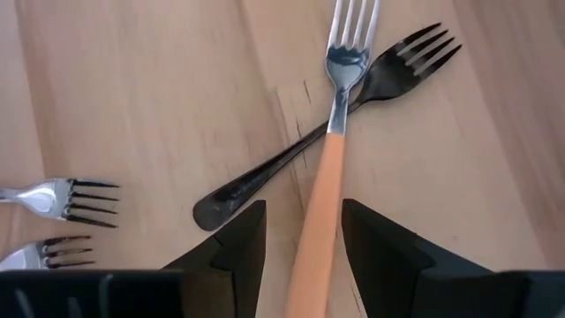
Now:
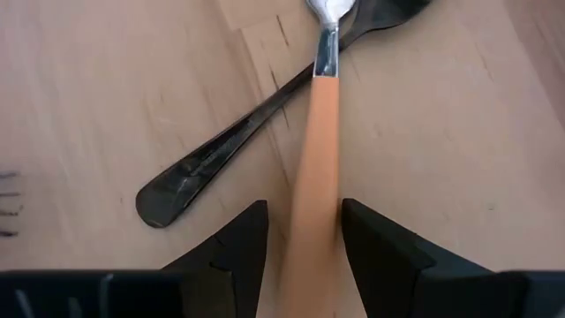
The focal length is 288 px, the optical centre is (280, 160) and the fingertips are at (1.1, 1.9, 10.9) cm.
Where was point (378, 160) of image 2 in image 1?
[369, 194]
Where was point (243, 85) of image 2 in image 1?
[274, 131]
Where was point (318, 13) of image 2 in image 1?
[334, 82]
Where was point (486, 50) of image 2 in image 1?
[460, 119]
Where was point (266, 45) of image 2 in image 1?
[294, 103]
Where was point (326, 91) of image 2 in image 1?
[335, 144]
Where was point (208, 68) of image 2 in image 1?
[252, 119]
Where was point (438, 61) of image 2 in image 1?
[423, 124]
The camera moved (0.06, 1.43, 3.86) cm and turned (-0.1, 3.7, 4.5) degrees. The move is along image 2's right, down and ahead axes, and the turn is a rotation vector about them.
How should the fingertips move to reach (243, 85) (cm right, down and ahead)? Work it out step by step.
Match in image 1: (274, 131)
Lens distortion: small
Corrected for the turn = (274, 131) rotated by (0.1, -3.7, -4.5) degrees = (253, 132)
Disparity in y = 132 - 85 = 47 px
Pixels from centre = 132 - 160 = -28 px
Depth = (focal length × move down - pixels from centre × move ahead) / disparity = (288 × 1.43 - (-28) × 3.86) / 47 = (411.84 - (-108.08)) / 47 = 519.92 / 47 = 11.1 cm
Right of the camera = (x - centre x) × depth / focal length = (243 - 280) × 11.1 / 288 = -1.4 cm
Down from the camera = (y - centre y) × depth / focal length = (85 - 160) × 11.1 / 288 = -2.9 cm
Offset = (right, down, depth) - fingertips = (-1.4, -2.9, 11.1) - (1.1, 1.9, 10.9) = (-2.5, -4.8, 0.2) cm
Between the fingers? no
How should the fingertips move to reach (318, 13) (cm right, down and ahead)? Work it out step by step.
Match in image 1: (334, 82)
Lens distortion: small
Corrected for the turn = (334, 82) rotated by (0.1, -3.7, -4.5) degrees = (309, 79)
Disparity in y = 79 - 13 = 66 px
Pixels from centre = 79 - 160 = -81 px
Depth = (focal length × move down - pixels from centre × move ahead) / disparity = (288 × 1.43 - (-81) × 3.86) / 66 = (411.84 - (-312.66)) / 66 = 724.5 / 66 = 11.0 cm
Right of the camera = (x - centre x) × depth / focal length = (318 - 280) × 11.0 / 288 = 1.5 cm
Down from the camera = (y - centre y) × depth / focal length = (13 - 160) × 11.0 / 288 = -5.6 cm
Offset = (right, down, depth) - fingertips = (1.5, -5.6, 11.0) - (1.1, 1.9, 10.9) = (0.4, -7.5, 0.1) cm
Between the fingers? no
